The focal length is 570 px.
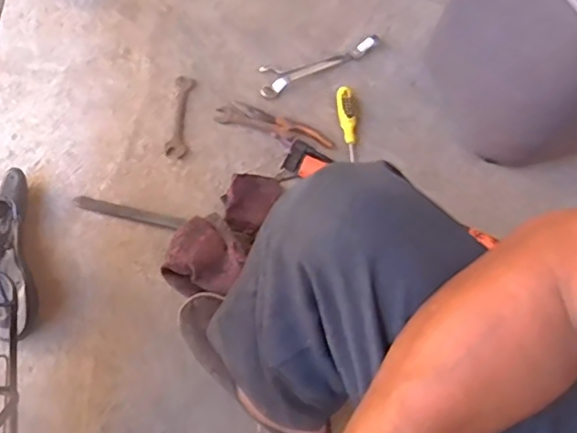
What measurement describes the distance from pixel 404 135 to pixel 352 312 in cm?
70.7

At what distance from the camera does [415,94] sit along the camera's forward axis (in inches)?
42.81

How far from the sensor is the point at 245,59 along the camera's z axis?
3.412ft

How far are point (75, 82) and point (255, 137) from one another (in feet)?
1.08

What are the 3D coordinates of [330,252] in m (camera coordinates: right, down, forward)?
(0.025, 0.023, 0.380)

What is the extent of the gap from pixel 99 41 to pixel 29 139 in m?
0.23

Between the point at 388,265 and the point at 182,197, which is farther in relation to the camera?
the point at 182,197

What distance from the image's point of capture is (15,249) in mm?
791

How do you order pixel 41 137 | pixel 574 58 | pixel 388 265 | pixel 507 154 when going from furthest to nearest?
pixel 507 154, pixel 41 137, pixel 574 58, pixel 388 265

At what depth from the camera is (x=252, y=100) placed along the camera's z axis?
100.3 centimetres

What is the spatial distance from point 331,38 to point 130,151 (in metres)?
0.44

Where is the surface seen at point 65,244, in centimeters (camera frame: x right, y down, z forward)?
(-34.2, 4.2, 83.2)

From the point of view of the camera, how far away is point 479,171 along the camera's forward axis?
1013mm

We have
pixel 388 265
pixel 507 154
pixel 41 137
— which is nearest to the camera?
pixel 388 265

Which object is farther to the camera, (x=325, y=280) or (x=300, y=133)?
(x=300, y=133)

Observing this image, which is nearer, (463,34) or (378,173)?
(378,173)

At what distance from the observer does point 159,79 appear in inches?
39.35

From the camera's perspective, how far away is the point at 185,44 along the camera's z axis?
103.5 centimetres

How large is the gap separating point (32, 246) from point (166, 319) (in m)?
0.23

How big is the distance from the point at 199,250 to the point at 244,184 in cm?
14.6

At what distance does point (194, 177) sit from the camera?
93.5 centimetres

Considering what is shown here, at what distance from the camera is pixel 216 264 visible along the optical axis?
0.82 m

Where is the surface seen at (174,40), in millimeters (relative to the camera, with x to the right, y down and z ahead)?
(-213, -322, 1036)
